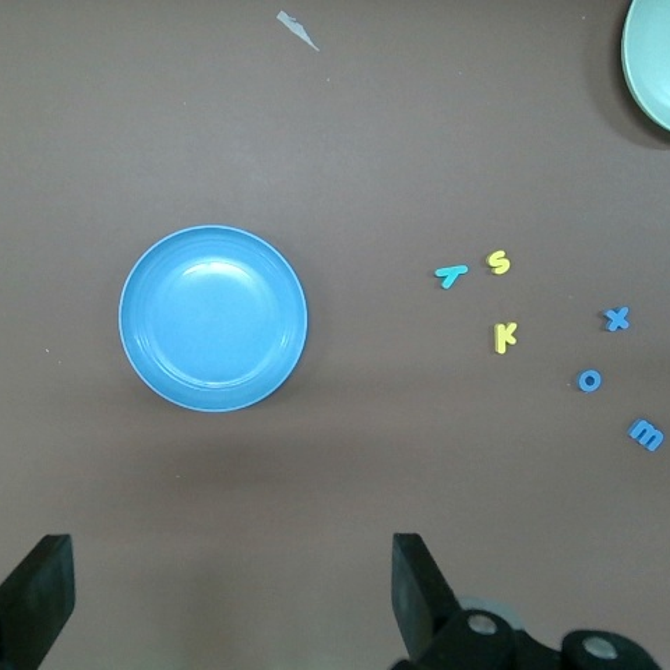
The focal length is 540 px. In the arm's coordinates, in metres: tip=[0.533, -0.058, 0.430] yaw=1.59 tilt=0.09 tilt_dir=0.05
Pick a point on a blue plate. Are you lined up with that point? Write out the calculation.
Blue plate: at (212, 314)
Going straight down, the gripper lands at: (257, 327)
Gap right in the picture ≈ -0.048 m
Gap up in the picture ≈ 0.015 m
Picture right, in the arm's axes = (cos(yaw), sin(yaw)) = (cos(1.59), sin(1.59)) = (-0.019, 1.000)
Picture up, in the arm's axes = (-sin(yaw), cos(yaw)) = (-1.000, -0.019)
Move = gap right * picture right + gap up * picture up = -0.048 * (-0.019, 1.000) + 0.015 * (-1.000, -0.019) = (-0.014, -0.048) m
Target = tip + move = (0.533, -0.058) + (-0.014, -0.048) = (0.519, -0.106) m
Distance to move = sqrt((-0.014)^2 + (-0.048)^2) = 0.050 m
Lined up (within 0.02 m)? 0.050 >= 0.02, so no
